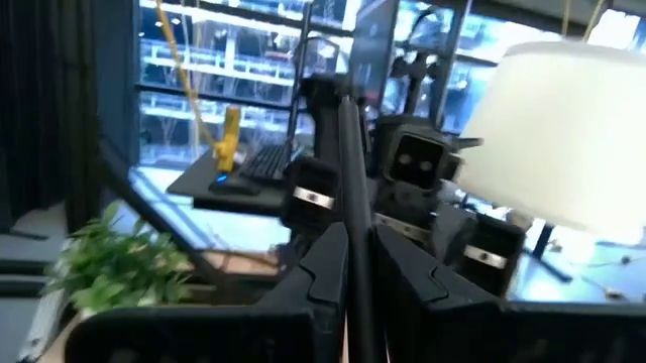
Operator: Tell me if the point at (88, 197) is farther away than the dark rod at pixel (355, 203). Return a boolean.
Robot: True
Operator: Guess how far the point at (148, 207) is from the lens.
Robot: About 18.6 in
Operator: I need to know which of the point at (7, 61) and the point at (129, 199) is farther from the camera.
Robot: The point at (7, 61)
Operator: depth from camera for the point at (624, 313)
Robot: About 1.4 in
